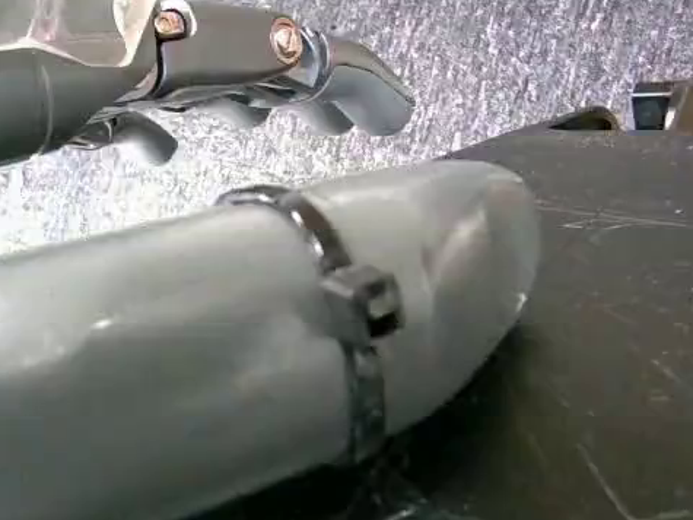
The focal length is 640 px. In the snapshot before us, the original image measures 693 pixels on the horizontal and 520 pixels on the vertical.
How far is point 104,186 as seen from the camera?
100.4cm

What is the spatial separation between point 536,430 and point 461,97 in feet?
2.326

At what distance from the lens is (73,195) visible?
1.040 m

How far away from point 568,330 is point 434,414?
0.018 metres

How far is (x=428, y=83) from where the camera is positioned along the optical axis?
74.9cm

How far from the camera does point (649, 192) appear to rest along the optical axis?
0.103 meters

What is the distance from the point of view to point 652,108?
0.696ft

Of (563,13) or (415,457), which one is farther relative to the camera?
(563,13)

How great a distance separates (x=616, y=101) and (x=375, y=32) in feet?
0.946

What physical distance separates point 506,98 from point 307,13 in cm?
30.5

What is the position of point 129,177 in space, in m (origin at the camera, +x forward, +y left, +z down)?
(0.978, 0.347, -0.133)

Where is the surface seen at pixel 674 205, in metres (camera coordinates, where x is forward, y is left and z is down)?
(0.096, -0.044, -0.007)

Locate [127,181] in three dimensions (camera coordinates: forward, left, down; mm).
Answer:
(979, 350, -126)

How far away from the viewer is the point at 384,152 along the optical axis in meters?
0.772

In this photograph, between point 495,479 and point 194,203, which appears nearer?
point 495,479

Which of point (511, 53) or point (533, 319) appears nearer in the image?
point (533, 319)

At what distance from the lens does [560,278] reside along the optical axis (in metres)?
0.077

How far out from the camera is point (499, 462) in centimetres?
5.2

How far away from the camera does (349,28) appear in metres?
0.812
